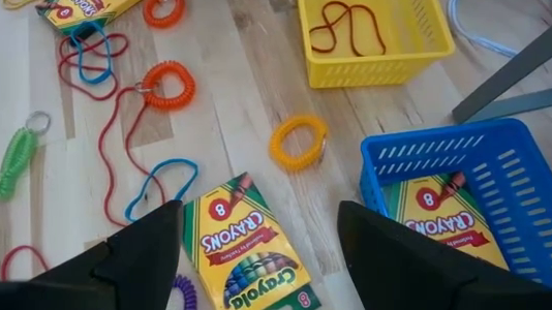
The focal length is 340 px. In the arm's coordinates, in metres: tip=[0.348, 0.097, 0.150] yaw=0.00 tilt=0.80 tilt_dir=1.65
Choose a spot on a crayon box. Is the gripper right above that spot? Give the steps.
Crayon box: pixel (244, 253)
Spot straight below the gripper: (258, 269)
Gap right in the image ≈ -0.010 m
Gap up in the image ≈ 0.011 m
Image right, in the arm's axes = (cos(yaw), sin(yaw)) = (cos(0.00), sin(0.00)) = (1.000, 0.000)
Image up, in the arm's axes = (-sin(yaw), cos(yaw)) = (0.000, 1.000)
Move = gap right × image right + gap up × image up = -0.010 × (1.000, 0.000) + 0.011 × (0.000, 1.000) = (-0.010, 0.011) m
Target = tip + move = (0.348, 0.097) + (-0.010, 0.011) = (0.338, 0.108) m
Length of the move = √((-0.010)² + 0.011²) = 0.015 m
Lined up (within 0.02 m)? 0.015 < 0.02, so yes
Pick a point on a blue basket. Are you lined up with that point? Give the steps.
Blue basket: pixel (477, 177)
Spot straight below the gripper: (258, 269)
Gap right in the image ≈ 0.170 m
Gap up in the image ≈ 0.066 m
Image right, in the arm's axes = (cos(yaw), sin(yaw)) = (cos(0.00), sin(0.00)) = (1.000, 0.000)
Image up, in the arm's axes = (-sin(yaw), cos(yaw)) = (0.000, 1.000)
Move = gap right × image right + gap up × image up = 0.170 × (1.000, 0.000) + 0.066 × (0.000, 1.000) = (0.170, 0.066) m
Target = tip + move = (0.348, 0.097) + (0.170, 0.066) = (0.518, 0.163) m
Length of the move = √(0.170² + 0.066²) = 0.182 m
Lined up (within 0.02 m)? 0.182 ≥ 0.02, so no
